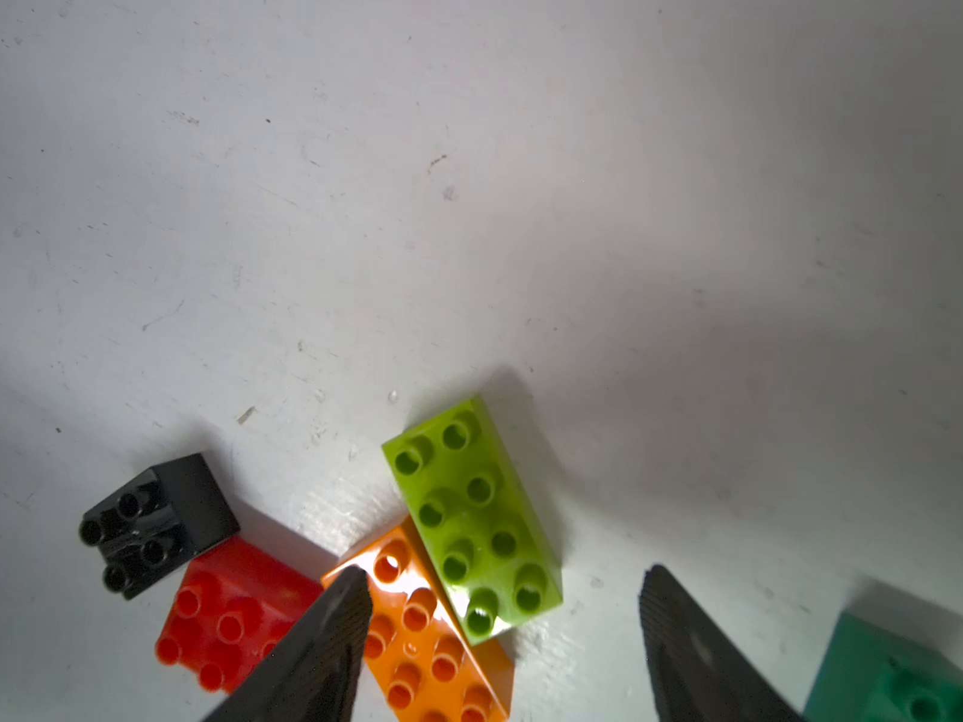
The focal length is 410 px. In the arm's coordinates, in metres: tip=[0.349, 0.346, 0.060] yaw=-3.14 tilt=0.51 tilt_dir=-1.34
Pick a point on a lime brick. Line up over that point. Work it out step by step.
Lime brick: pixel (470, 518)
Where the gripper would land: (517, 542)
Error right in the image ≈ -0.014 m
Error up in the image ≈ 0.005 m
Image right, in the arm's axes = (cos(yaw), sin(yaw)) = (cos(-3.14), sin(-3.14)) = (-1.000, -0.002)
Image up, in the arm's axes = (-sin(yaw), cos(yaw)) = (0.002, -1.000)
Move = error right * image right + error up * image up = -0.014 * (-1.000, -0.002) + 0.005 * (0.002, -1.000) = (0.014, -0.005) m
New position = tip + move = (0.349, 0.346) + (0.014, -0.005) = (0.363, 0.341) m
Distance to move = sqrt(0.014^2 + (-0.005)^2) = 0.015 m
Lined up before the move (within 0.02 m)? 0.015 < 0.02, so yes
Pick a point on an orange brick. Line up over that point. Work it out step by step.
Orange brick: pixel (425, 630)
Where the gripper would land: (517, 542)
Error right in the image ≈ -0.028 m
Error up in the image ≈ -0.026 m
Image right, in the arm's axes = (cos(yaw), sin(yaw)) = (cos(-3.14), sin(-3.14)) = (-1.000, -0.002)
Image up, in the arm's axes = (-sin(yaw), cos(yaw)) = (0.002, -1.000)
Move = error right * image right + error up * image up = -0.028 * (-1.000, -0.002) + (-0.026) * (0.002, -1.000) = (0.028, 0.026) m
New position = tip + move = (0.349, 0.346) + (0.028, 0.026) = (0.377, 0.372) m
Distance to move = sqrt(0.028^2 + 0.026^2) = 0.038 m
Lined up before the move (within 0.02 m)? 0.038 >= 0.02, so no
